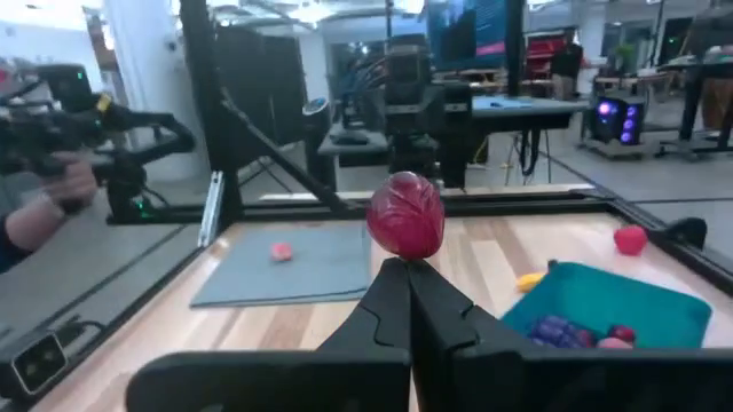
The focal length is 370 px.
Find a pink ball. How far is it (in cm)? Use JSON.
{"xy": [630, 236], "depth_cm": 53.2}
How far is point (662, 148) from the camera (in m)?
3.969
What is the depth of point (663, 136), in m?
4.073
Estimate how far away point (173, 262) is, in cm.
60.4
